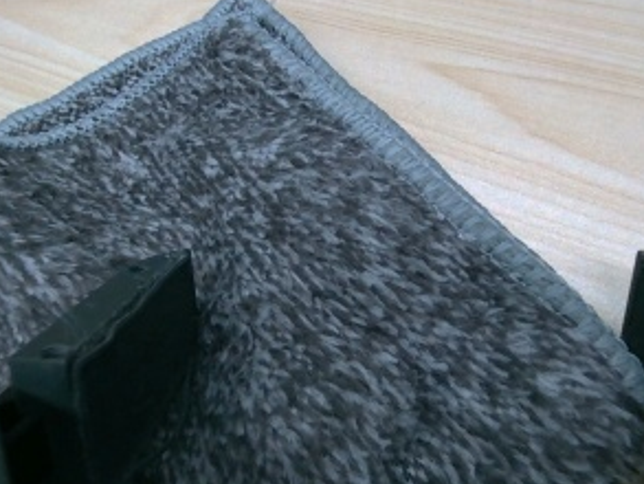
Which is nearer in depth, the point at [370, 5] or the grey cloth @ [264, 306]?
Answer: The grey cloth @ [264, 306]
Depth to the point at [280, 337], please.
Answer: 8.2 cm
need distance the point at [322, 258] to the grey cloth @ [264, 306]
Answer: 1.3 cm
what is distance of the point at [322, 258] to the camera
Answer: 8.8 cm
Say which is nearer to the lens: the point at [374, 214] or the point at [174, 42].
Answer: The point at [374, 214]
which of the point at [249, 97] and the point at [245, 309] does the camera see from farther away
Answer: The point at [249, 97]
